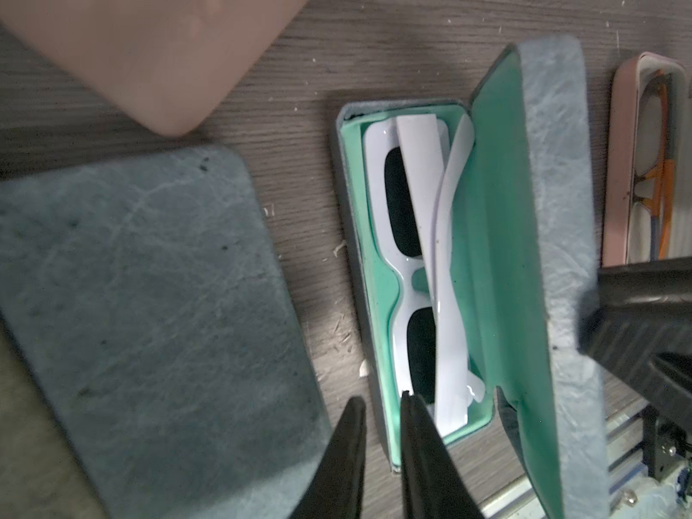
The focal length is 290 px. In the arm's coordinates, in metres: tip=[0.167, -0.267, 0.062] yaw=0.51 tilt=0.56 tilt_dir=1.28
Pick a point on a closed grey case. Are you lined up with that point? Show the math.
Closed grey case: at (137, 314)
Spot straight below the gripper: (337, 355)
Gap right in the picture ≈ -0.065 m
Gap up in the picture ≈ 0.036 m
Picture right, in the arm's axes = (cos(yaw), sin(yaw)) = (cos(0.51), sin(0.51)) = (0.873, 0.488)
Picture up, in the arm's axes = (-sin(yaw), cos(yaw)) = (-0.488, 0.873)
Move = gap right × picture right + gap up × picture up = -0.065 × (0.873, 0.488) + 0.036 × (-0.488, 0.873) = (-0.074, 0.000) m
Target = tip + move = (0.167, -0.267) + (-0.074, 0.000) = (0.093, -0.267) m
Length of the move = √((-0.074)² + 0.000²) = 0.074 m
Lined up (within 0.02 m)? 0.074 ≥ 0.02, so no
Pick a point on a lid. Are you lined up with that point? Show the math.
Lid: at (550, 202)
Spot straight below the gripper: (337, 355)
Gap right in the picture ≈ 0.045 m
Gap up in the picture ≈ 0.064 m
Picture right, in the arm's axes = (cos(yaw), sin(yaw)) = (cos(0.51), sin(0.51)) = (0.873, 0.488)
Picture up, in the arm's axes = (-sin(yaw), cos(yaw)) = (-0.488, 0.873)
Move = gap right × picture right + gap up × picture up = 0.045 × (0.873, 0.488) + 0.064 × (-0.488, 0.873) = (0.008, 0.078) m
Target = tip + move = (0.167, -0.267) + (0.008, 0.078) = (0.175, -0.189) m
Length of the move = √(0.008² + 0.078²) = 0.078 m
Lined up (within 0.02 m)? 0.078 ≥ 0.02, so no
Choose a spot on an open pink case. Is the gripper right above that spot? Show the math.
Open pink case: at (622, 135)
Spot straight below the gripper: (337, 355)
Gap right in the picture ≈ 0.203 m
Gap up in the picture ≈ 0.115 m
Picture right, in the arm's axes = (cos(yaw), sin(yaw)) = (cos(0.51), sin(0.51)) = (0.873, 0.488)
Picture up, in the arm's axes = (-sin(yaw), cos(yaw)) = (-0.488, 0.873)
Move = gap right × picture right + gap up × picture up = 0.203 × (0.873, 0.488) + 0.115 × (-0.488, 0.873) = (0.121, 0.199) m
Target = tip + move = (0.167, -0.267) + (0.121, 0.199) = (0.288, -0.068) m
Length of the move = √(0.121² + 0.199²) = 0.233 m
Lined up (within 0.02 m)? 0.233 ≥ 0.02, so no
